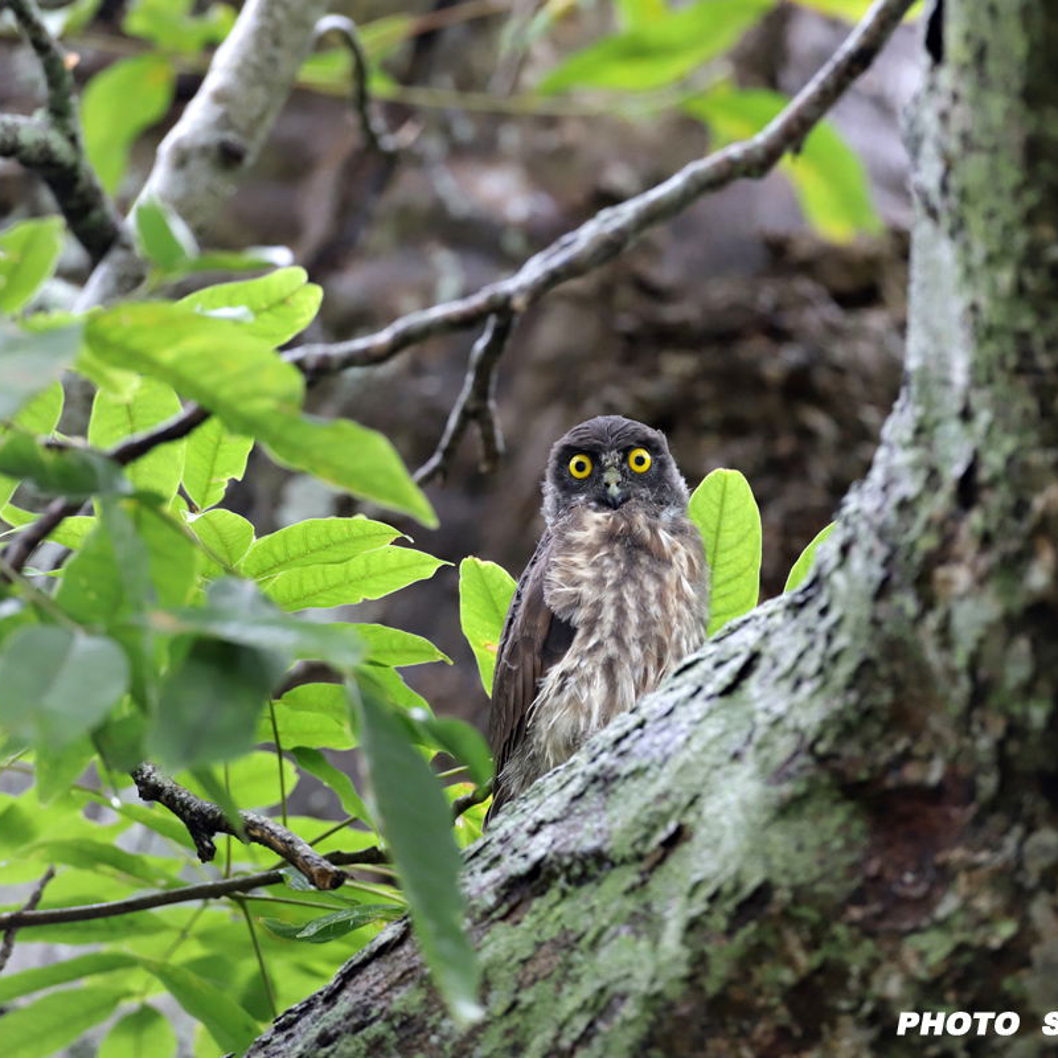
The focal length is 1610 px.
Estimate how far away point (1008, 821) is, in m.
0.512
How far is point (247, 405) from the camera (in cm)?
49.6
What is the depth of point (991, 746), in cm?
51.1
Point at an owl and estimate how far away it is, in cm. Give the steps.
Pixel: (597, 599)
Edge pixels: (489, 819), (653, 431)
Size in the image = sqrt((653 - 489)^2 + (819 - 431)^2) = 421 px
Actual size: about 24.0 cm
Depth = focal length * actual size / size in the image = 1610 * 24.0 / 421 = 91.8 cm
